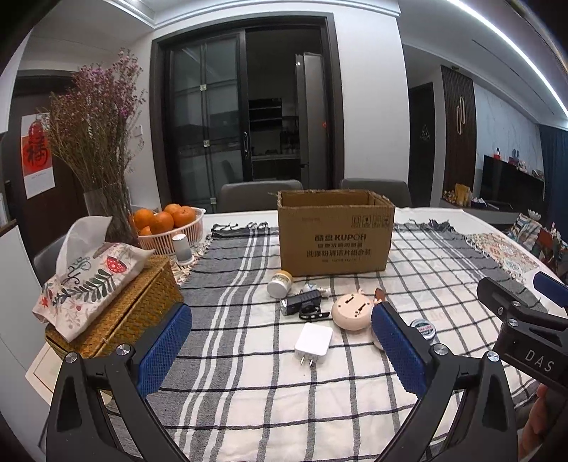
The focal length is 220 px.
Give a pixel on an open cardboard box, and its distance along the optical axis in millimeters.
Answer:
(336, 236), 406 millimeters

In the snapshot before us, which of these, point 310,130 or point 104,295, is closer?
point 104,295

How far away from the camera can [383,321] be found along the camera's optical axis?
0.094 meters

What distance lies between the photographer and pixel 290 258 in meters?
0.431

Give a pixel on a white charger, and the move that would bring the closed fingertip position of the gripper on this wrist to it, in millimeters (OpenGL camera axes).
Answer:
[314,340], offset (46, -101, -146)

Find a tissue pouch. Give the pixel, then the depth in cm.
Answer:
[107, 302], 22.4 cm

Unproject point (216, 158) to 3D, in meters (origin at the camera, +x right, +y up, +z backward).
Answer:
(-0.545, 0.688, -1.662)

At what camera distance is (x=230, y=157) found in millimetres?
1663

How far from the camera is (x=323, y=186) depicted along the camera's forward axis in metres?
1.870

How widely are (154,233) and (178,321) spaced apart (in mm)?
525

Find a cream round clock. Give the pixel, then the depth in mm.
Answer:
[351,312], 307 mm

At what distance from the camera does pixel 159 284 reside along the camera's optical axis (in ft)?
1.039

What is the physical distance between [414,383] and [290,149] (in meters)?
3.811

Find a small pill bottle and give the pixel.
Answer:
(279,283)

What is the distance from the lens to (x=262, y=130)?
336.5cm

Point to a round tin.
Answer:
(421, 328)

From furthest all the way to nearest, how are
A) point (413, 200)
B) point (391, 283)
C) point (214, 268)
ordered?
point (413, 200) → point (214, 268) → point (391, 283)

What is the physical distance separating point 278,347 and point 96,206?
46.2 cm

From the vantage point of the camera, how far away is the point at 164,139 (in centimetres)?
156.3

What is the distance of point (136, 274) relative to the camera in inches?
11.82

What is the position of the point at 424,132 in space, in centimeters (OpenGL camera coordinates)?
(222.7, 170.8, -254.5)

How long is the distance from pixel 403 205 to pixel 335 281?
2.321ft

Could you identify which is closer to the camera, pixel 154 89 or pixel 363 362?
pixel 363 362
